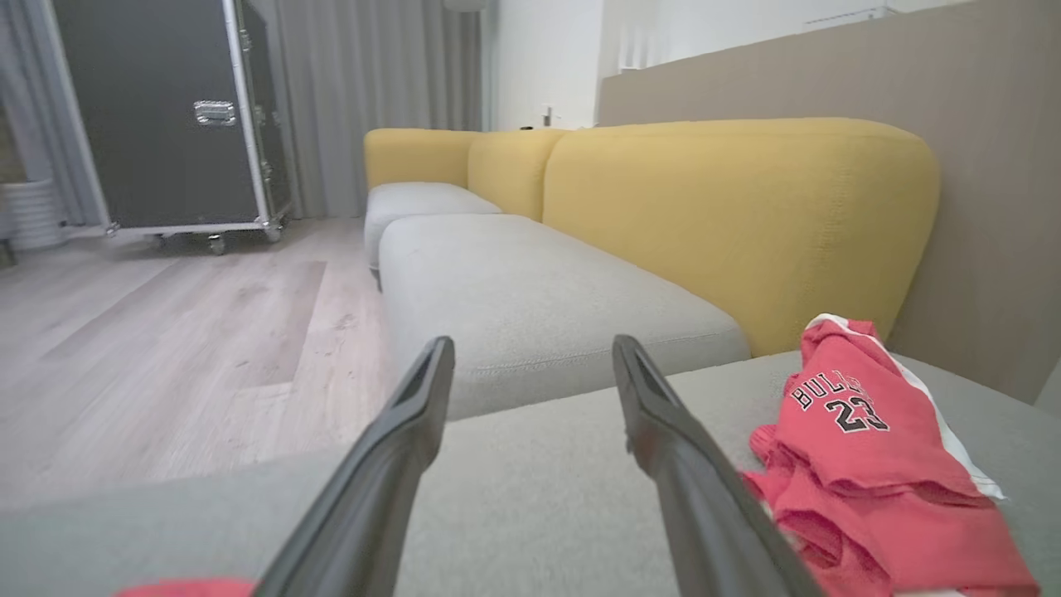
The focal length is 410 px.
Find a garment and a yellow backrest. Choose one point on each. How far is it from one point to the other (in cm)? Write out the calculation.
Garment: at (874, 487), depth: about 23.4 cm
Yellow backrest: at (772, 212), depth: about 68.7 cm
Difference in the image plane: about 35.1 cm
Depth difference = 68.7 - 23.4 = 45.3 cm
Straight-line distance = sqrt(difference in the image plane^2 + depth difference^2) = sqrt(35.1^2 + 45.3^2) = 57.3 cm
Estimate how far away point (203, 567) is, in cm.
21.8
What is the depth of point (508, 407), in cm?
52.4
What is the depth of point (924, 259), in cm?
72.9
